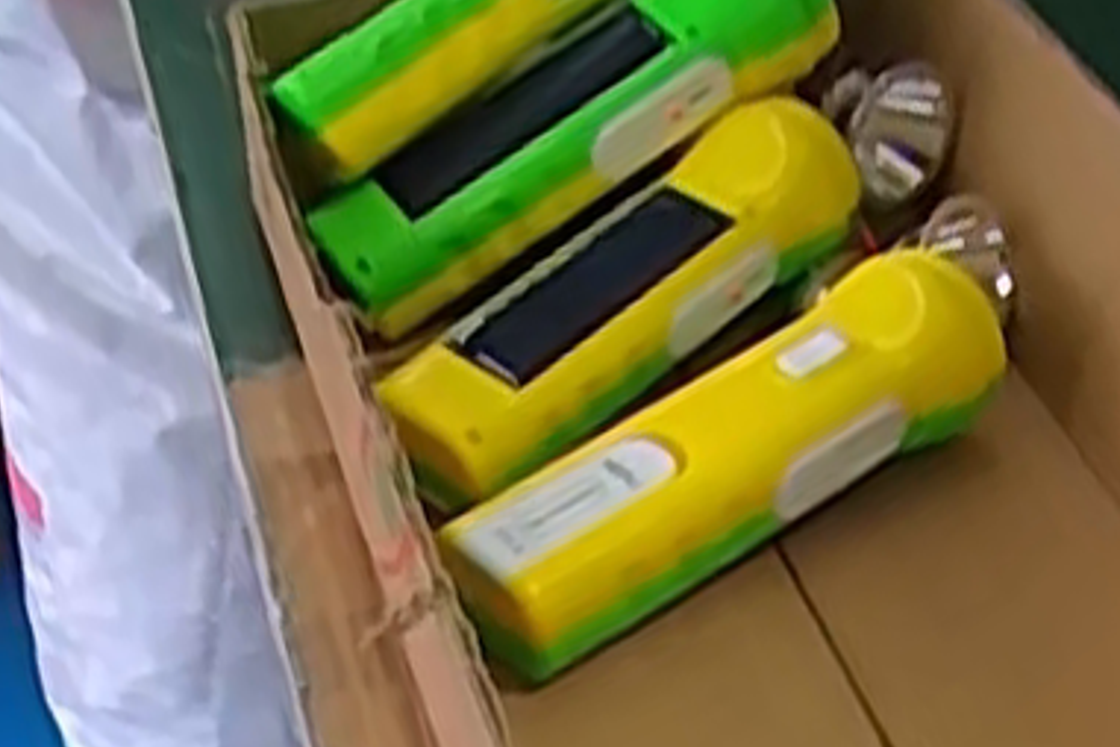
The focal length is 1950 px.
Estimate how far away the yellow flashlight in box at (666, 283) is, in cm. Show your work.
Endpoints: (407, 459), (940, 75)
Real span ~ 18.7 cm
Span in pixels = sqrt((940 - 407)**2 + (459 - 75)**2) = 657 px
Distance = focal length * real span / span in pixels = 1950 * 18.7 / 657 = 55.5 cm
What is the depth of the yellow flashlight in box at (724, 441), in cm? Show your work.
Endpoints: (468, 617), (997, 300)
Real span ~ 16.1 cm
Span in pixels = sqrt((997 - 468)**2 + (617 - 300)**2) = 617 px
Distance = focal length * real span / span in pixels = 1950 * 16.1 / 617 = 50.9 cm
